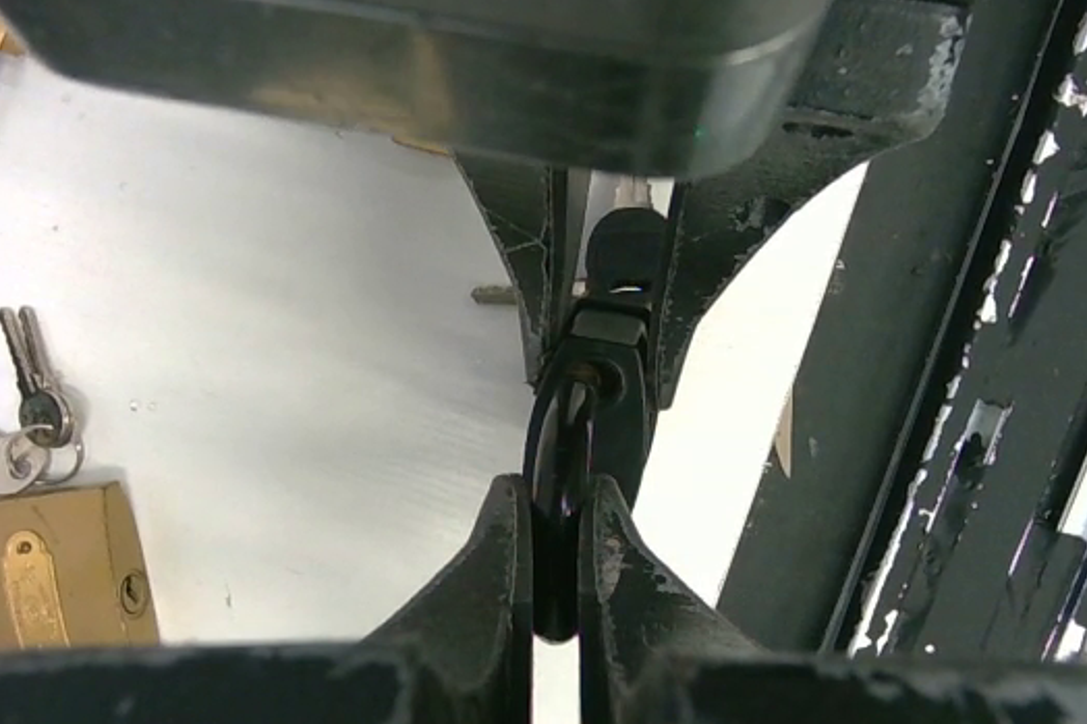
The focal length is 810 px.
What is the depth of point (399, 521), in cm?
25.2
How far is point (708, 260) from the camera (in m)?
0.133
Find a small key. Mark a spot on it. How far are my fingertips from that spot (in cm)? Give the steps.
Where the fingertips would meet: at (559, 484), depth ≈ 14.9 cm
Small key: at (46, 418), depth ≈ 24.2 cm
Ahead = object depth - fingertip depth = 24.2 - 14.9 = 9.3 cm
Right of the fingertips ≈ -15.7 cm
Down from the fingertips ≈ -0.8 cm
Total distance = √(ahead² + right² + down²) = √(9.3² + (-15.7)² + (-0.8)²) = 18.3 cm
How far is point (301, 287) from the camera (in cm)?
24.2
